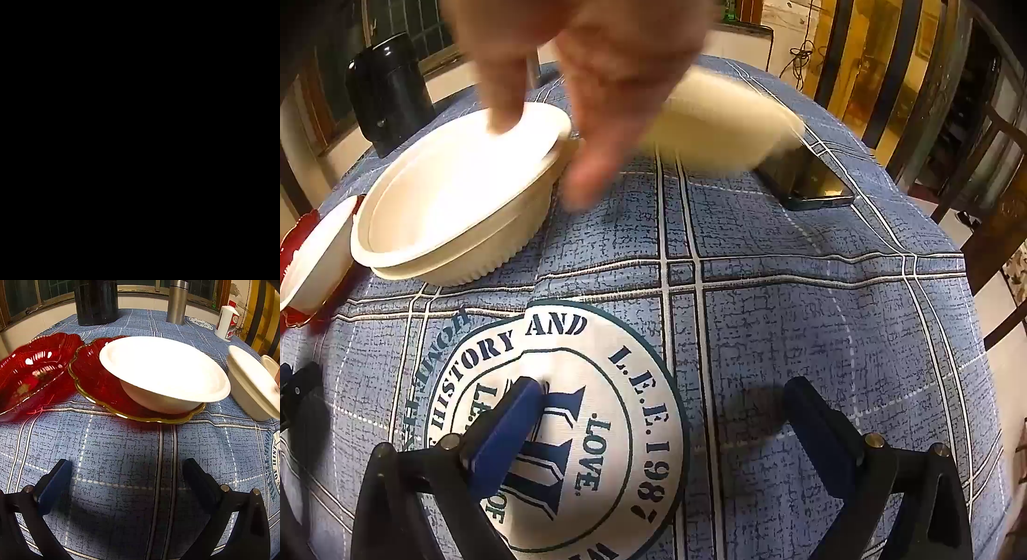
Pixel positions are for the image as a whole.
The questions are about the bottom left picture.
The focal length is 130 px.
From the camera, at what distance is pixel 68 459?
0.104 m

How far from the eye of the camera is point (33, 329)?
2.746 ft

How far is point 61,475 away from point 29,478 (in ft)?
0.170

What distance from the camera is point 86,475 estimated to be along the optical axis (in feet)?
0.323

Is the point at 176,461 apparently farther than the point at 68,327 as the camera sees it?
No

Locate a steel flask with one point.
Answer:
(177, 301)

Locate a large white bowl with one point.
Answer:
(165,370)

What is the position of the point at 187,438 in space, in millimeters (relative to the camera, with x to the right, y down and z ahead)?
(48, 18, 128)

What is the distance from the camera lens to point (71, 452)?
0.354ft

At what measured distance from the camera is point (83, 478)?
0.317 feet

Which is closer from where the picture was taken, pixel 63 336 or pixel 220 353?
pixel 63 336

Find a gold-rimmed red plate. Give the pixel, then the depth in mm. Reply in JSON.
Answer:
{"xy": [94, 383], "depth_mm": 139}

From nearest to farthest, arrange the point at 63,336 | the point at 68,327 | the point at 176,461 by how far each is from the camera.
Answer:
the point at 176,461 → the point at 63,336 → the point at 68,327

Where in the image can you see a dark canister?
(96, 301)

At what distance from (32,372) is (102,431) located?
0.189 m

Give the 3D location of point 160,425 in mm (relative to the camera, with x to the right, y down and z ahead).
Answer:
(20, 6, 133)

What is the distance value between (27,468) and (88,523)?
81 millimetres

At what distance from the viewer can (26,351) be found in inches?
6.33

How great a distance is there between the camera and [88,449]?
0.112 m

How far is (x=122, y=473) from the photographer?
4.08 inches

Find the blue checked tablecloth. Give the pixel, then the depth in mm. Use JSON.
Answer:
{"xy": [124, 443], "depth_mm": 119}

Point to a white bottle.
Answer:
[226, 320]
